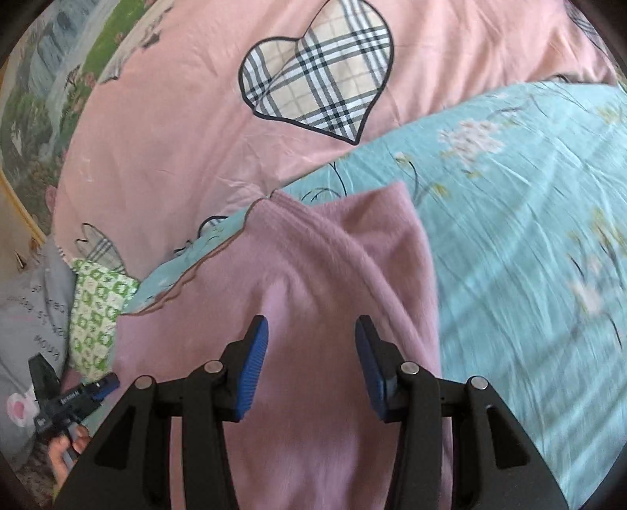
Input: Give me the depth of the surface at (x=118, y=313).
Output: 16.7 inches
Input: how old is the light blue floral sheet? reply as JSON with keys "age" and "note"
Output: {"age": null, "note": "can't tell the sheet's age from a photo"}
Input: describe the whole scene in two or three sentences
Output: A black two-jaw gripper with blue inner pads is held over a dusty pink piece of fabric lying on a light blue floral sheet. Behind it is pink bedding with plaid hearts, and at the left there's a grey pillow and a green and white patterned cloth. Another black gripper and part of a hand show at the lower left.
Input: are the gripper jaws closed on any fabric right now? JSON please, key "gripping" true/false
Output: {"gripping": false}
